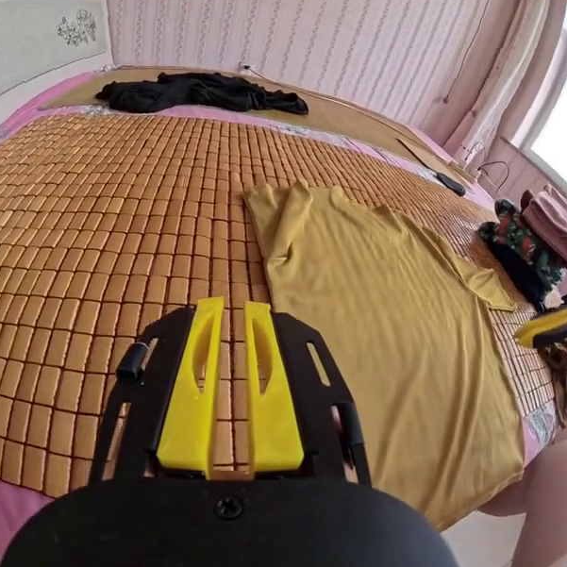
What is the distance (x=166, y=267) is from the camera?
0.342m

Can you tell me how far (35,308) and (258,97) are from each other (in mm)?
1132

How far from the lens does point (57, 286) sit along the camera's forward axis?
0.878ft

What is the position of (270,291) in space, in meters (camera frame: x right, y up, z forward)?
(-0.018, -0.010, 0.363)

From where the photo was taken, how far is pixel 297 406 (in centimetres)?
7.5

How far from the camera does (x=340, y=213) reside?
0.563 metres

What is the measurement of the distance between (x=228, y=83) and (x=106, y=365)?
1145mm

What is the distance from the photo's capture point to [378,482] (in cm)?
24.9

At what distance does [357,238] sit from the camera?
525 mm

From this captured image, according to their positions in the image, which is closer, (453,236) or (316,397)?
(316,397)

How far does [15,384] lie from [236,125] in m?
0.879

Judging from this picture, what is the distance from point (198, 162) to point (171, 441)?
607mm

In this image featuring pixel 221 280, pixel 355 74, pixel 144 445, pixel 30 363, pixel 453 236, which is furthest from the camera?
pixel 355 74

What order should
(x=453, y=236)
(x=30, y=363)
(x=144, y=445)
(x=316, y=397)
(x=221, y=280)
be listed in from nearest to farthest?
(x=144, y=445), (x=316, y=397), (x=30, y=363), (x=221, y=280), (x=453, y=236)

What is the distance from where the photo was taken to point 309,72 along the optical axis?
158.6 cm

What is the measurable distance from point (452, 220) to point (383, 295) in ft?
2.014

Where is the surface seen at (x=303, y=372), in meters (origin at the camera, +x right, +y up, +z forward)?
(0.007, -0.030, 0.086)

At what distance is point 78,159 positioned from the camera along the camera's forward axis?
45.3cm

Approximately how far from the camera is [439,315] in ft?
1.521

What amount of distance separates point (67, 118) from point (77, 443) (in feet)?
3.171

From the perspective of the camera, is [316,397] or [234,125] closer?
[316,397]

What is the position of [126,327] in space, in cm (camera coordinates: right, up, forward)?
(-18.2, -5.1, 27.1)

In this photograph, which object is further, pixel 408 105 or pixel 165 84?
pixel 408 105
